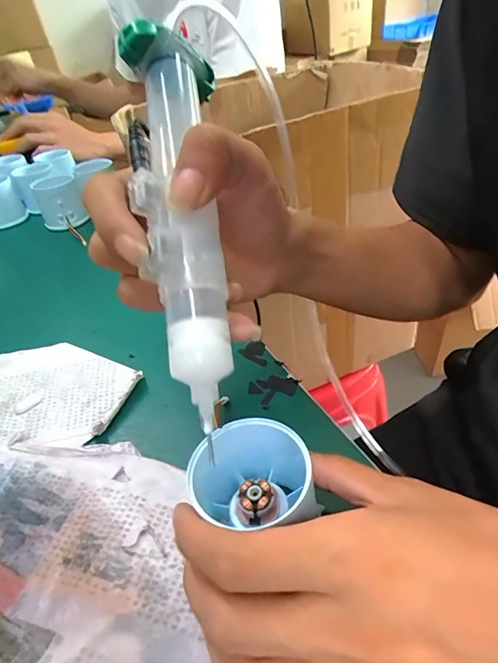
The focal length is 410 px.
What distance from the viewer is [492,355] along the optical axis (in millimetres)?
336

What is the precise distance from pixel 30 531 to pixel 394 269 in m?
0.286

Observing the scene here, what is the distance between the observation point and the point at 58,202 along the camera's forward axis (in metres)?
0.475

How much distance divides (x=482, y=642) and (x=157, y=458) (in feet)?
0.547

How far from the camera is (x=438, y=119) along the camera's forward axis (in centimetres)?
28.9

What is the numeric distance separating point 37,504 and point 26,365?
0.124 meters

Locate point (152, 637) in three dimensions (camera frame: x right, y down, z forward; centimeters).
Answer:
(-3.9, 12.5, 16.5)

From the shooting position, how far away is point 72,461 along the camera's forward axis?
0.237m

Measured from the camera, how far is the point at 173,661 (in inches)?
6.27

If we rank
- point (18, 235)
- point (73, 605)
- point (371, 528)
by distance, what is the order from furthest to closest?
point (18, 235), point (73, 605), point (371, 528)

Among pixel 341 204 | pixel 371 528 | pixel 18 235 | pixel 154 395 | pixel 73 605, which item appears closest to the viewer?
pixel 371 528

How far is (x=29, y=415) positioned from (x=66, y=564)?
0.376ft

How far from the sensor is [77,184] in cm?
50.3

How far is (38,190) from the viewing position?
1.530 ft

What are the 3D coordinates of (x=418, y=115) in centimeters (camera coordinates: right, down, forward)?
(13.4, -17.1, 32.0)

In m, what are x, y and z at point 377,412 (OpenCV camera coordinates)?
(0.217, 0.136, 0.683)

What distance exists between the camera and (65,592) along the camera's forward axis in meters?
0.179

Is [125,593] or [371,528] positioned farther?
[125,593]

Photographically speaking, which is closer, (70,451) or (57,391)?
(70,451)

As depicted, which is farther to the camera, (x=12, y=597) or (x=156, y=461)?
(x=156, y=461)

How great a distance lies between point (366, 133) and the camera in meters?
0.414

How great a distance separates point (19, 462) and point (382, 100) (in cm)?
43.8

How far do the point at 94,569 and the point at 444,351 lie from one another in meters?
1.071
